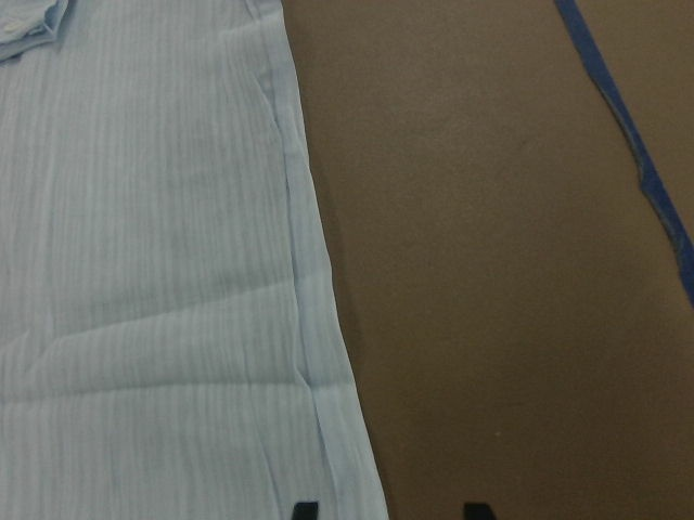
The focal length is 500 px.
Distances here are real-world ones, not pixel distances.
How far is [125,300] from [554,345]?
0.179m

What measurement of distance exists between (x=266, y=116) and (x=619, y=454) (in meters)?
0.209

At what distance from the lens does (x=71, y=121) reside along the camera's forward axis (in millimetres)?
267

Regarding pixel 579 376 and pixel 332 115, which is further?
pixel 332 115

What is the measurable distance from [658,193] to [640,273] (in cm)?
3.8

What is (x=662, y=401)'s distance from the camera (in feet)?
0.579

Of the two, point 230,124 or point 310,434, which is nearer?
point 310,434

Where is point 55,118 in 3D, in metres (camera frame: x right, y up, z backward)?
(-0.157, 0.075, -0.269)

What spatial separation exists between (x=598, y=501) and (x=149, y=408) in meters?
0.168

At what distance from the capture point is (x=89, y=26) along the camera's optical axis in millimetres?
295

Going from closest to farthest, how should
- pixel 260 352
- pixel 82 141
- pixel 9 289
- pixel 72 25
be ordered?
1. pixel 260 352
2. pixel 9 289
3. pixel 82 141
4. pixel 72 25

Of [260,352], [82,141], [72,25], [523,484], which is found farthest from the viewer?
[72,25]

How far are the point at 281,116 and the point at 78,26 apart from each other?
0.151m

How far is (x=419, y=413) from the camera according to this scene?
18.6 centimetres

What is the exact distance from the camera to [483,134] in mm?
230

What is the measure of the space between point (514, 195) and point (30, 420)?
22.2cm

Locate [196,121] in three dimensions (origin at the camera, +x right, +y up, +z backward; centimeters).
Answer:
(-7.7, 7.0, -25.5)

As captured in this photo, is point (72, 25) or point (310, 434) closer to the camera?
point (310, 434)

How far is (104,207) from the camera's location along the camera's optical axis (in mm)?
242

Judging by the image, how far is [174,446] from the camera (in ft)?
0.633

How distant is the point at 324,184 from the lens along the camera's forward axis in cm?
23.1

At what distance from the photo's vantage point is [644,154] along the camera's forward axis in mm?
215

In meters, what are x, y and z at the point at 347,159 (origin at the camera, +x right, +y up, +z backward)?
(0.000, 0.046, -0.235)
